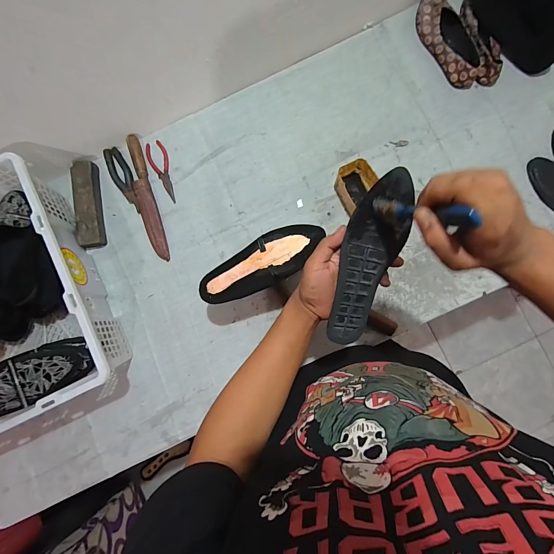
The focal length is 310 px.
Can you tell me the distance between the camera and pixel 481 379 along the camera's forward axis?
1.448 metres

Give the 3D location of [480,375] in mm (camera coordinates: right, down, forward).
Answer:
(950, 458, 1451)

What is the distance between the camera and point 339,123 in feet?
2.421

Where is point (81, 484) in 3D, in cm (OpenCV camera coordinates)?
(-42.9, 45.5, 68.2)

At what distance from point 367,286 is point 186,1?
556mm

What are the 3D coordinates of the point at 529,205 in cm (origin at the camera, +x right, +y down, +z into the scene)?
(56.7, -16.0, 69.9)

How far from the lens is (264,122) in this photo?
755mm

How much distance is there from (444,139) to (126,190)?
0.761m

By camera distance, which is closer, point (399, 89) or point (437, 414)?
point (437, 414)

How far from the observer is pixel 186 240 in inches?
28.87

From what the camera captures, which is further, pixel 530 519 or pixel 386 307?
pixel 386 307

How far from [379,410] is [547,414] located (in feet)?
5.376

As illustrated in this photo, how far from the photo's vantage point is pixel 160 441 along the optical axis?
2.264ft

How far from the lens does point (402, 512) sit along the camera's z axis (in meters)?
0.218

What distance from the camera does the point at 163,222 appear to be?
0.737 meters

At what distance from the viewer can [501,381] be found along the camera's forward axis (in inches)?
56.21

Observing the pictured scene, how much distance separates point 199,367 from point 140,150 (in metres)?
0.531

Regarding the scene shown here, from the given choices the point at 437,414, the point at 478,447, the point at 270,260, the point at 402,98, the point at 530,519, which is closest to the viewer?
the point at 530,519

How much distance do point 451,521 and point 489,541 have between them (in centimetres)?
2.1

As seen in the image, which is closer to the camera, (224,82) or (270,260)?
(270,260)

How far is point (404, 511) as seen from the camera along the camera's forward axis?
0.218 m

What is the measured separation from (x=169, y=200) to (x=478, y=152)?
0.730 m

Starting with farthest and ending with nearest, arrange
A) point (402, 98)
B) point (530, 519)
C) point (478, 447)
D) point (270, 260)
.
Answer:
point (402, 98) → point (270, 260) → point (478, 447) → point (530, 519)
